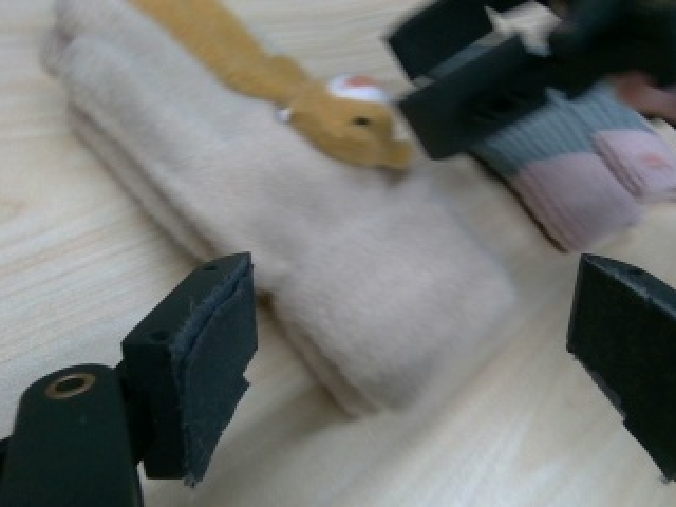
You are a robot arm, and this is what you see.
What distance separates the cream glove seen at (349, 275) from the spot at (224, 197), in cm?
4.5 cm

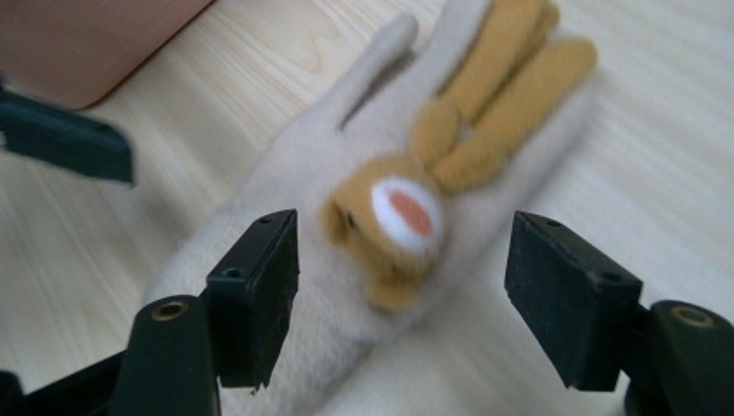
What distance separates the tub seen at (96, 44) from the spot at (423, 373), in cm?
22.7 cm

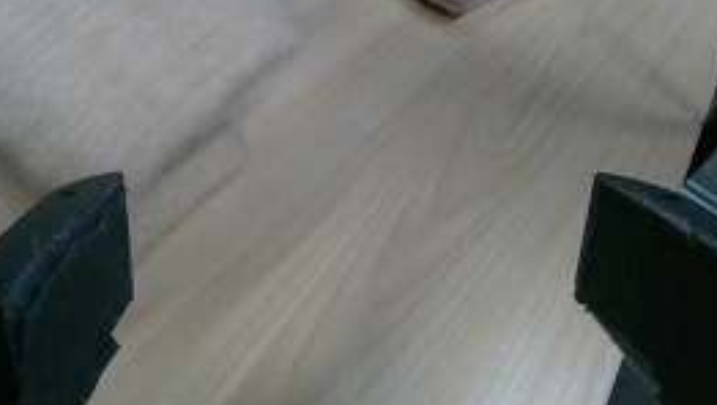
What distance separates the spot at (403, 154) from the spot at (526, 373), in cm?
8.1 cm

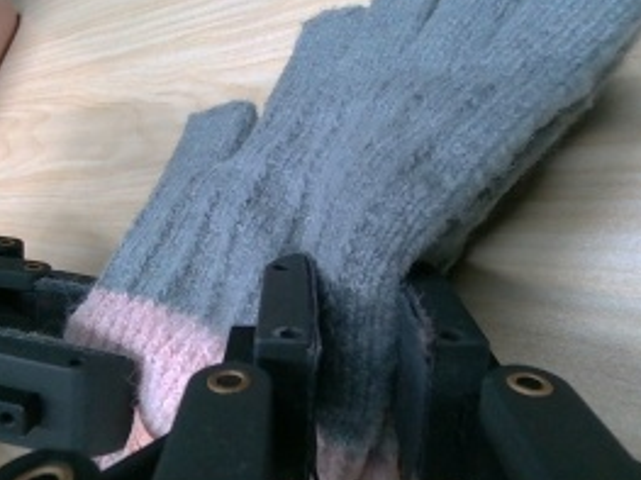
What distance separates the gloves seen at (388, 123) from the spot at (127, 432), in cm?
8.0 cm

